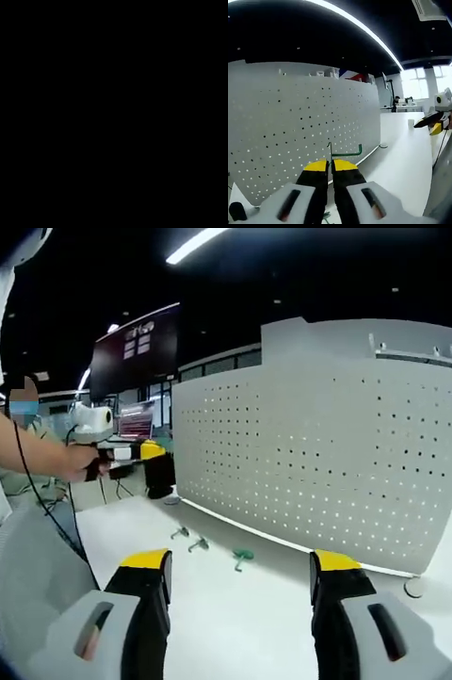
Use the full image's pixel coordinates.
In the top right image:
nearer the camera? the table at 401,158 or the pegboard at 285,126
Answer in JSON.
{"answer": "pegboard"}
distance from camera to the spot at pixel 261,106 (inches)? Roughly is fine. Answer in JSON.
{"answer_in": 7}
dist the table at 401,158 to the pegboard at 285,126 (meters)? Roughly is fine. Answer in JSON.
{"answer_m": 0.50}
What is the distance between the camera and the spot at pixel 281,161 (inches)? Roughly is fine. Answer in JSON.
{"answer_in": 8}
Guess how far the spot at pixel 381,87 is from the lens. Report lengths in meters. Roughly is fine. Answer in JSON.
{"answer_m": 5.15}
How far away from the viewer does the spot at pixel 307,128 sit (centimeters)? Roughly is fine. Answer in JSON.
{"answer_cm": 25}
